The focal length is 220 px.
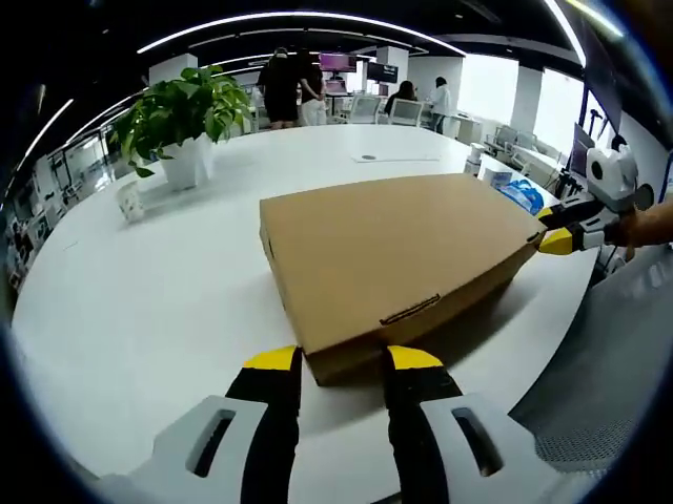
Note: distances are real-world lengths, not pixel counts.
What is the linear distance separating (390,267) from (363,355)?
5.6cm

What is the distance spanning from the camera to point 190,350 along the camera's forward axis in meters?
0.168

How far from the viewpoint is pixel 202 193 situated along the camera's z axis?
41.8 centimetres

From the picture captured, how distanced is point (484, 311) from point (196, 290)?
0.345 meters

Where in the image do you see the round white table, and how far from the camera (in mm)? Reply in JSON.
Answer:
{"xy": [158, 305], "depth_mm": 200}

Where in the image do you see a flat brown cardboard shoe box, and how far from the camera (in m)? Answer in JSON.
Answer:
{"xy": [389, 247], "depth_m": 0.148}

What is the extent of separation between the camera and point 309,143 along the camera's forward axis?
2.304 ft

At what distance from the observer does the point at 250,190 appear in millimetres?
419

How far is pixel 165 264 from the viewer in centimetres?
25.3

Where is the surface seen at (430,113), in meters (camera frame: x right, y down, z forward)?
(1.461, -2.328, 3.055)

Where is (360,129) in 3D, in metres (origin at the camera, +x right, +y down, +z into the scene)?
(0.073, -0.571, 0.936)

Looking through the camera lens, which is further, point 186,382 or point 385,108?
point 385,108

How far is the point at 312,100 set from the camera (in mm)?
2254

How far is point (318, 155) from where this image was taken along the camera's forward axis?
1.931ft

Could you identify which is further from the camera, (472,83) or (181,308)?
(472,83)

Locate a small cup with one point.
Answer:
(130, 203)

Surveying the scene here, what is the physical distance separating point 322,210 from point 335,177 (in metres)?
0.314

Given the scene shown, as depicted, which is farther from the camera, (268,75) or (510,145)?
(510,145)

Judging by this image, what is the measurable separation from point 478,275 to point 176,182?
0.614 metres

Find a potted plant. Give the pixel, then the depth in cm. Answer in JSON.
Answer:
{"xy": [184, 116], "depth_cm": 29.9}

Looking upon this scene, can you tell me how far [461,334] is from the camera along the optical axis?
196 mm
